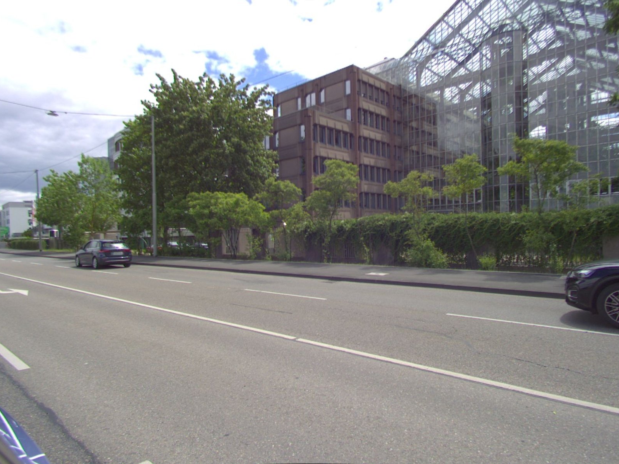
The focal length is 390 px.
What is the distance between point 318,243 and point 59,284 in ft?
40.1

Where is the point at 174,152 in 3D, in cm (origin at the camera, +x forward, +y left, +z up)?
(2868, 999, 577)

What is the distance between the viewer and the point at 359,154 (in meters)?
42.0

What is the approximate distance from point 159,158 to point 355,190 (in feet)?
61.8

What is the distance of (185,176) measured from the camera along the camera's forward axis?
1189 inches

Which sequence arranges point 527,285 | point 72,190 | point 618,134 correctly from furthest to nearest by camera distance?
point 72,190 > point 618,134 > point 527,285

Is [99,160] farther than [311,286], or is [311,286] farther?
[99,160]

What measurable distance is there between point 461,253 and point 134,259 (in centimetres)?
1619

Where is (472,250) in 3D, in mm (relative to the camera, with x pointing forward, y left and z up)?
(16319, -6901, -760)

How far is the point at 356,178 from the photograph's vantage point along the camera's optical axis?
17.8 m

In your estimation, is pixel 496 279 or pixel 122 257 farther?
pixel 122 257

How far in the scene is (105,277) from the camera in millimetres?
16349

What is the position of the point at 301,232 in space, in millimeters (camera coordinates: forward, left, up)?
(22679, 458, -49)

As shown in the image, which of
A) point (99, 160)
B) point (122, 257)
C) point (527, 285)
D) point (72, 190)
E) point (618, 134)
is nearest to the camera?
point (527, 285)

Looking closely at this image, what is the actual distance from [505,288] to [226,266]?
42.4ft

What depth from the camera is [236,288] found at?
38.4 feet

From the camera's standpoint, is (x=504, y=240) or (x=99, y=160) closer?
(x=504, y=240)

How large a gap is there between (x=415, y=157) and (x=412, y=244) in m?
31.8

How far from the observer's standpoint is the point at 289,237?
24831mm

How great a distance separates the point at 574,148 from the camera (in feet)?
39.1

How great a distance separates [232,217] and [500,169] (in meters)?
14.5

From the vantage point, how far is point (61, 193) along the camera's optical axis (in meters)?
41.0

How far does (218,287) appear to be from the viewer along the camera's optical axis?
12.0 metres
